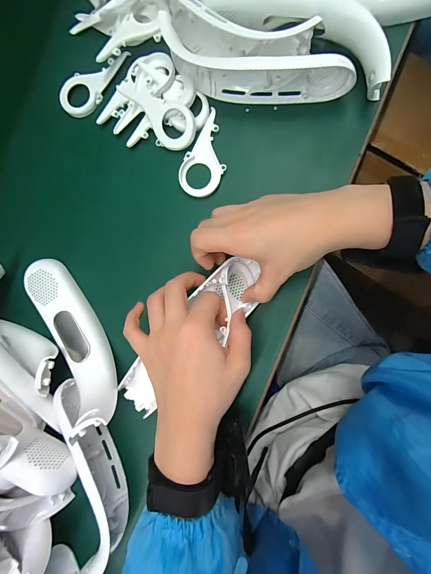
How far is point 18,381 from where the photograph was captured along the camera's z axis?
0.311 meters

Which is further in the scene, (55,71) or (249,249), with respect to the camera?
(55,71)

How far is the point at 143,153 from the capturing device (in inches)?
13.53

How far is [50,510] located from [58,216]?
1.072 ft

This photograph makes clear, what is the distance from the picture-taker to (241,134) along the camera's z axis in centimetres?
32.8

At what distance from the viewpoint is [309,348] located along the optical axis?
0.482m

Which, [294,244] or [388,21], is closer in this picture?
[294,244]

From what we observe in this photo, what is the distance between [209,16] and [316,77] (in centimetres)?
11.4

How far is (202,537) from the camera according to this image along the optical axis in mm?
226

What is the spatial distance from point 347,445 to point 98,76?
17.93 inches

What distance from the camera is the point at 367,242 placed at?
23.5cm

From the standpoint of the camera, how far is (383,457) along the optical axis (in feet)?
0.768

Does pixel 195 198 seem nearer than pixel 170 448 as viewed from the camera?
No

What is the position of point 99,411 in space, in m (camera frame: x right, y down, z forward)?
(-0.107, 0.115, 0.284)

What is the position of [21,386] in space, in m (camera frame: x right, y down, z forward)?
(-0.196, 0.101, 0.310)

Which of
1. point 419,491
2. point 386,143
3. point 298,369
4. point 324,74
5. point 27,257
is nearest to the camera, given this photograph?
point 419,491

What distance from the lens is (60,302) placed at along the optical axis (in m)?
0.336

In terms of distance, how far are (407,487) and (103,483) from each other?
286 millimetres

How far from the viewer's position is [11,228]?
1.212 feet

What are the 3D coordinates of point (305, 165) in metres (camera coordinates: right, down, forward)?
(0.093, -0.126, 0.318)

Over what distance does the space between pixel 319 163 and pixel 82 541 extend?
482 mm

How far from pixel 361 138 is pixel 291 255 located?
0.522 ft

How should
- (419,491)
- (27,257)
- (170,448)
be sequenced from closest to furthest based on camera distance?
(419,491) → (170,448) → (27,257)
